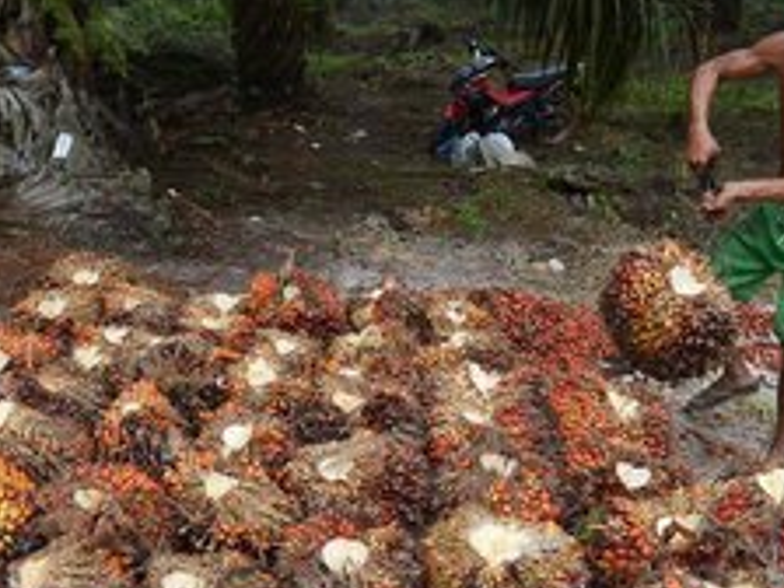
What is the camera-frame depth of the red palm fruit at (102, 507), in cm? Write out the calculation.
Edge pixels: (44, 490), (178, 516)
Actual span parallel to the image plane: about 27.9 cm
Apparent span = sqrt((178 - 44)^2 + (516 - 490)^2) = 136 px
Focal length: about 980 px
Distance = focal length * actual span / apparent span = 980 * 27.9 / 136 = 201.0 cm
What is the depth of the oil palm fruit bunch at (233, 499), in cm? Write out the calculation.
Edge pixels: (176, 463), (280, 542)
Actual span parallel to the image plane: about 27.1 cm
Apparent span = sqrt((280 - 176)^2 + (542 - 463)^2) = 131 px
Distance = focal length * actual span / apparent span = 980 * 27.1 / 131 = 202.7 cm
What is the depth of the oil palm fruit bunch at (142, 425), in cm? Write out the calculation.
Edge pixels: (163, 392), (108, 458)
Actual span parallel to the image plane: about 20.6 cm
Apparent span = sqrt((163 - 108)^2 + (458 - 392)^2) = 86 px
Distance = focal length * actual span / apparent span = 980 * 20.6 / 86 = 234.7 cm
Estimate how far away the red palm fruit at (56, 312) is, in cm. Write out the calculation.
Edge pixels: (12, 305), (100, 320)
Actual span parallel to the image plane: about 28.0 cm
Apparent span = sqrt((100 - 12)^2 + (320 - 305)^2) = 89 px
Distance = focal length * actual span / apparent span = 980 * 28.0 / 89 = 308.3 cm
